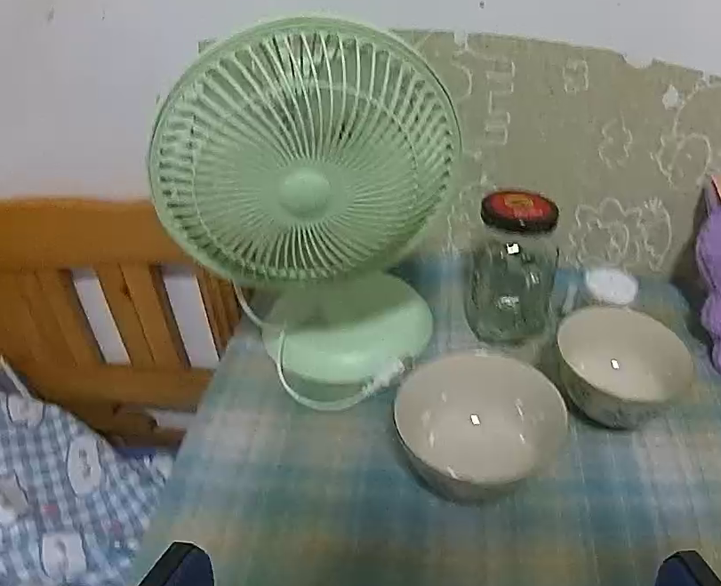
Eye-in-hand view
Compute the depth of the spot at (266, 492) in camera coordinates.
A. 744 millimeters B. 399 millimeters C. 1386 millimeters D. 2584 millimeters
B.
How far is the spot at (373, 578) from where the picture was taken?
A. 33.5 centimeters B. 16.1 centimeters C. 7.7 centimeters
A.
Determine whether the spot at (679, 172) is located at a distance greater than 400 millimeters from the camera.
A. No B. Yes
B.
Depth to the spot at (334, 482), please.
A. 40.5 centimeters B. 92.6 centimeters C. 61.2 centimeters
A.
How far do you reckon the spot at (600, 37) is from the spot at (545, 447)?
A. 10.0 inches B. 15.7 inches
B.
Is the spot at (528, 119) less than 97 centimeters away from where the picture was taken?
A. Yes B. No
A.
